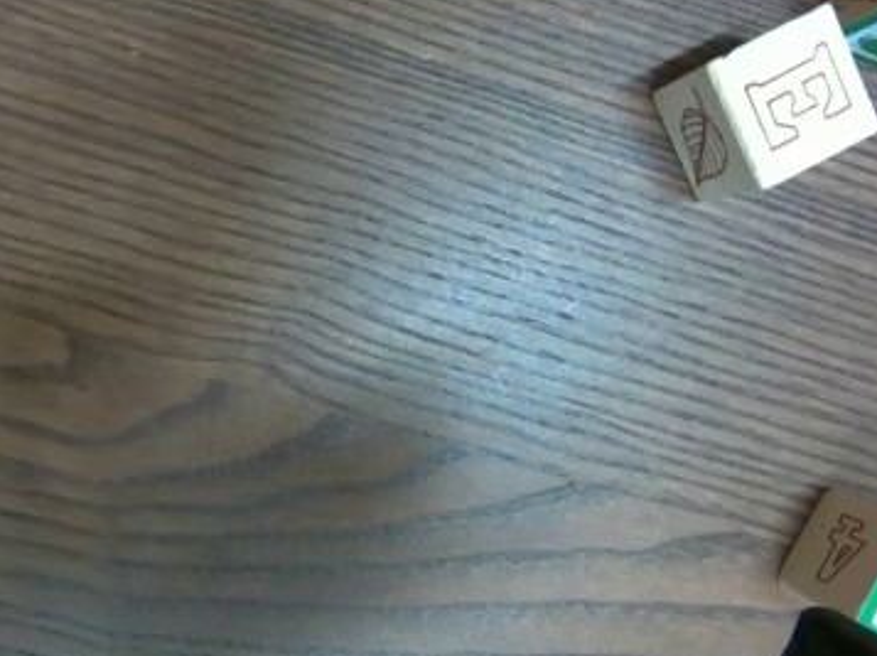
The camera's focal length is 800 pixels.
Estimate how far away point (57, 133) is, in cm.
19.1
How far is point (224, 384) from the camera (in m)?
0.200
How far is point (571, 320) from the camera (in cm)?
20.4
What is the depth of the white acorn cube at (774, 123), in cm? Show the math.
Actual span ≈ 3.0 cm
Edge pixels: (738, 50), (799, 173)
Span in the image = √((799 − 738)² + (173 − 50)²) = 137 px
Distance from the camera = focal length × actual span / span in the image = 800 × 3.0 / 137 = 17.5 cm
